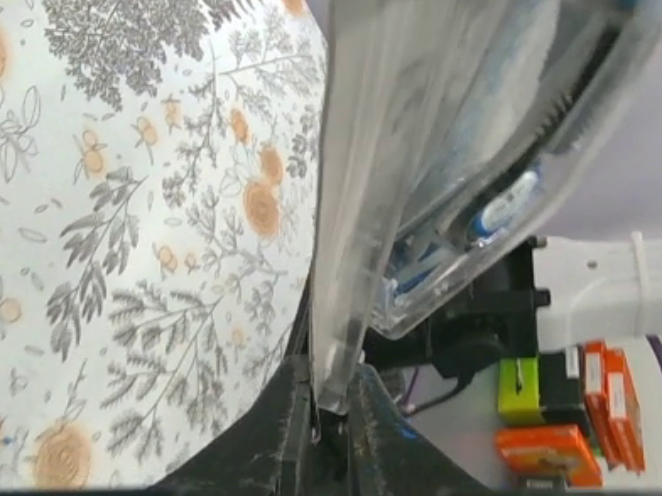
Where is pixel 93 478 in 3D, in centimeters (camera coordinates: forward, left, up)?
(27.2, 10.0, -9.7)

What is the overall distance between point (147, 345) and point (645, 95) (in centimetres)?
54.2

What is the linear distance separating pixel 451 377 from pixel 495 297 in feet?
0.243

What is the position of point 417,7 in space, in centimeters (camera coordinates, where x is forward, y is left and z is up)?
(7.7, -1.0, 2.7)

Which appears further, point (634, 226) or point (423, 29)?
point (634, 226)

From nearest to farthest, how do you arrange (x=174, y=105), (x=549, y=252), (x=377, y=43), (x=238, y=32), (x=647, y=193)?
(x=377, y=43) → (x=174, y=105) → (x=549, y=252) → (x=238, y=32) → (x=647, y=193)

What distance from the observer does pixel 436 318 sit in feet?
1.478

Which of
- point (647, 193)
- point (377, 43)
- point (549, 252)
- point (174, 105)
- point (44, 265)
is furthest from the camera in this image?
point (647, 193)

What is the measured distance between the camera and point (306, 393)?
120mm

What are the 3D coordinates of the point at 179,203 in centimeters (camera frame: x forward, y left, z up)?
(36.6, 8.3, 2.4)

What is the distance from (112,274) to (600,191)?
22.87 inches

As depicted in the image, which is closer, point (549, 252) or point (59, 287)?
point (59, 287)

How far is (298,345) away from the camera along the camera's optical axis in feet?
1.431

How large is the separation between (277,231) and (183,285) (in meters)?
0.113

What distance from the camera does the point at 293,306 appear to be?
449 mm

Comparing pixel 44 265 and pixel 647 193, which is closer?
pixel 44 265

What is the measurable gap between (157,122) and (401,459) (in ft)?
1.028

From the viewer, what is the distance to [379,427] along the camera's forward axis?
0.322ft

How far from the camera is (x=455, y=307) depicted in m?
0.433

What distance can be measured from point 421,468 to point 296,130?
448 millimetres

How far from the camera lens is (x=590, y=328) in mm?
417

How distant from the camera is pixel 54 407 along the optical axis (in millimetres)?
264

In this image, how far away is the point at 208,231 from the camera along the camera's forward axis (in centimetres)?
38.4
